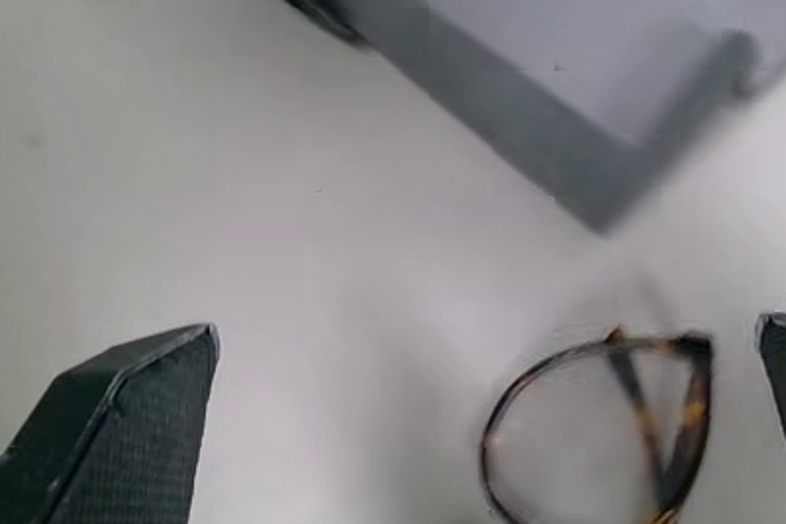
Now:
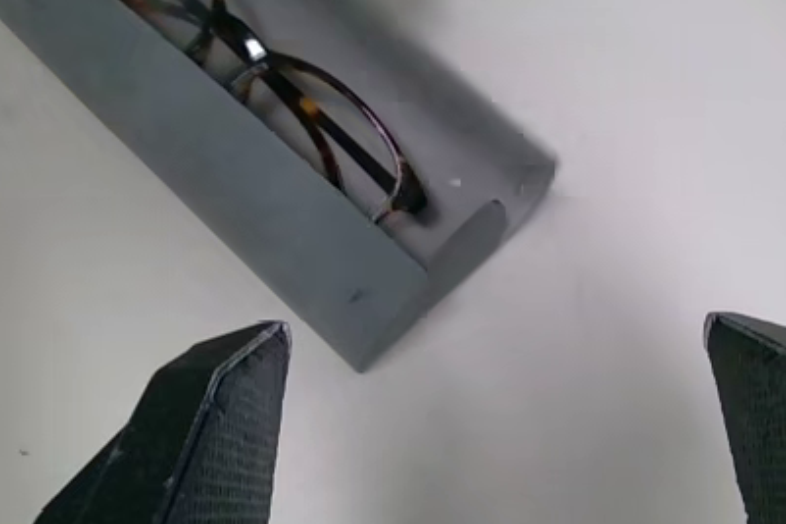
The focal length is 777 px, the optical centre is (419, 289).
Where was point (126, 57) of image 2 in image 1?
moved
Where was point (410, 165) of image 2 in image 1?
moved
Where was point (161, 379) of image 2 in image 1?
on the gripper
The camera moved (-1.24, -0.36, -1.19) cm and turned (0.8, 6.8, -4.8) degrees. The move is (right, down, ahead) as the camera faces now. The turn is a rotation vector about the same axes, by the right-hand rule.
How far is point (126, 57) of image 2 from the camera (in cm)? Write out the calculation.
In image 1: it moved, so can't triangulate
Depth by eye ≈ 18.3 cm
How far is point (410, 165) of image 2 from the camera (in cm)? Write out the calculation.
In image 1: it moved, so can't triangulate
Depth by eye ≈ 22.2 cm
